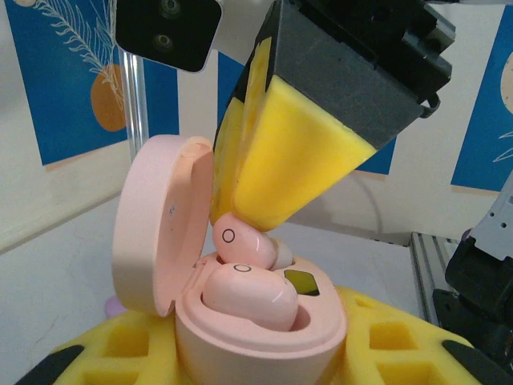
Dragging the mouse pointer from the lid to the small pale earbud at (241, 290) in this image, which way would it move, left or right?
right

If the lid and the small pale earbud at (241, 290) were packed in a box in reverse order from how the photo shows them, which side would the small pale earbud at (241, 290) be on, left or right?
left

